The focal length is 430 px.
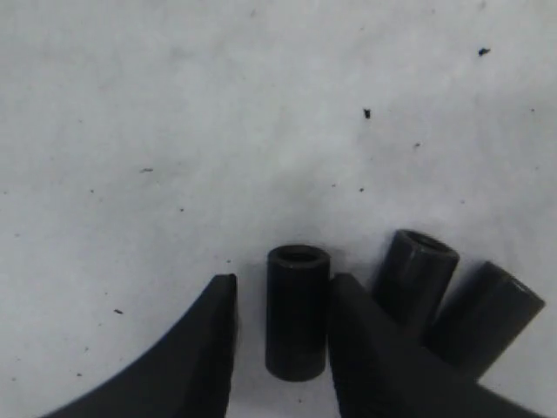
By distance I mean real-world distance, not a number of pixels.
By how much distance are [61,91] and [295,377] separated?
106 mm

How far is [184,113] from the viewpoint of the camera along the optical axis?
0.405ft

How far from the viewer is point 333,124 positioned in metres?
0.121

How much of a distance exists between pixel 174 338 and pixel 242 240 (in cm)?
5.0

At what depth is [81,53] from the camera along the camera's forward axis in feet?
0.400

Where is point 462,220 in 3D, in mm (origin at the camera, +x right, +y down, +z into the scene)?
(52, 9, 124)

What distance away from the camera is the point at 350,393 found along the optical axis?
9.4 centimetres

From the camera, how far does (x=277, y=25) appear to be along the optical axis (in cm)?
11.7

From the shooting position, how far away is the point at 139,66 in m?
0.122

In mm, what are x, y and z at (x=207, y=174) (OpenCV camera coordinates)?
(-22, -5, 126)

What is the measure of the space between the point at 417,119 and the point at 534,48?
0.115 ft

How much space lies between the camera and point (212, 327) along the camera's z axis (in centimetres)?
8.6

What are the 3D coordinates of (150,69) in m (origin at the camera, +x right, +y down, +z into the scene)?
(-0.038, -0.035, 0.122)

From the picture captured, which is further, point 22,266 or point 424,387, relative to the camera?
point 22,266

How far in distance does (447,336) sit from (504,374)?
0.092ft

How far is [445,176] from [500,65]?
33mm

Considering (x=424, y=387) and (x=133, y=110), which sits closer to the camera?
(x=424, y=387)

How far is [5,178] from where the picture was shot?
0.130 m

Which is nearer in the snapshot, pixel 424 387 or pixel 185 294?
pixel 424 387

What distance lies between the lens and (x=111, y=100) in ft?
0.406

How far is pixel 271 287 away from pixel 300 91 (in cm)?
5.6
